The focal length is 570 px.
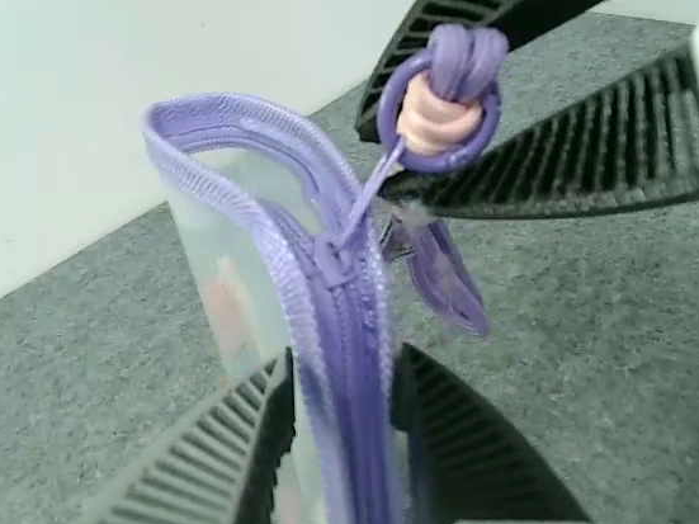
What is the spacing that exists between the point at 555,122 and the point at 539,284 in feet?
0.959

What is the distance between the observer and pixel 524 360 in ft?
1.106

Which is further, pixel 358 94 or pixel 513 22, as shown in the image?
pixel 358 94

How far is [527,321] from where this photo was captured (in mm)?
358

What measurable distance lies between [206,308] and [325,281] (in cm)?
32.0

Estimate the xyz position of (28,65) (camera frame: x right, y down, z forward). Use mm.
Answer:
(-247, -151, 441)

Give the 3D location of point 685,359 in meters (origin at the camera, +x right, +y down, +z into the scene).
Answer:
(0.185, 0.054, 0.318)

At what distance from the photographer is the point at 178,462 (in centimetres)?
9.0

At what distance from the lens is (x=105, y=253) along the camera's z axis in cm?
50.9

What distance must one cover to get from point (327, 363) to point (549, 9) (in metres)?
0.086

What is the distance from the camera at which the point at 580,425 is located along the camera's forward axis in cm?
30.0

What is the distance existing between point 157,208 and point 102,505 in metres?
0.498

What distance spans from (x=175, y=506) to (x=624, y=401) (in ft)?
0.936

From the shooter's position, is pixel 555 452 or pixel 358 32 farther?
pixel 358 32

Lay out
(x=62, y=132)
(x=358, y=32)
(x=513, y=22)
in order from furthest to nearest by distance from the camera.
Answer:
(x=358, y=32), (x=62, y=132), (x=513, y=22)

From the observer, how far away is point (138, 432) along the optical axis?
1.155 feet

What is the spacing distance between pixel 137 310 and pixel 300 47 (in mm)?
322

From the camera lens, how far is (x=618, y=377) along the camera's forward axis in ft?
1.041

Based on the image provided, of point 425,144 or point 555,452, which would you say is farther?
point 555,452

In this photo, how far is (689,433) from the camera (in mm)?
286

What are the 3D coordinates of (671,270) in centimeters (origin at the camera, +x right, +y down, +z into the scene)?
(20.4, 0.6, 36.8)

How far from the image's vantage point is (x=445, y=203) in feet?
0.378

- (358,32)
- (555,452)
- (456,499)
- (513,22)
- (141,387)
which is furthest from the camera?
(358,32)
